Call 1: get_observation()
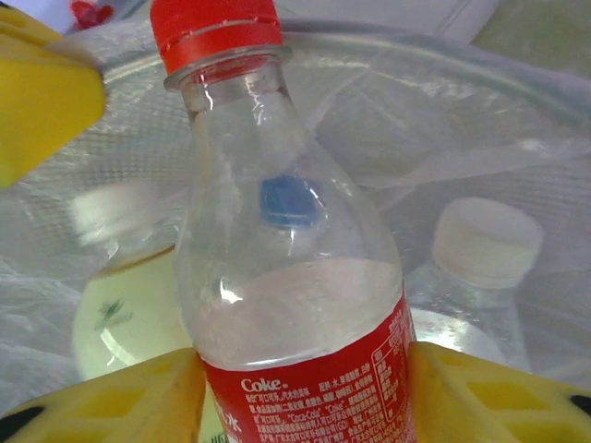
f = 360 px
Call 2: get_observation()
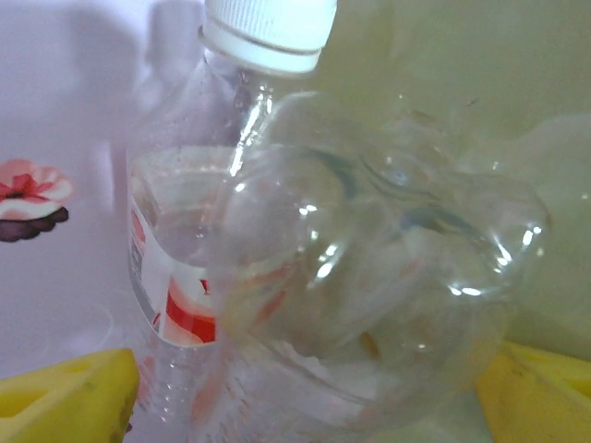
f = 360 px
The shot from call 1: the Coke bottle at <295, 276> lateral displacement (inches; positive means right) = -0.1
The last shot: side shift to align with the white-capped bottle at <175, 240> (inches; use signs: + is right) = -1.5
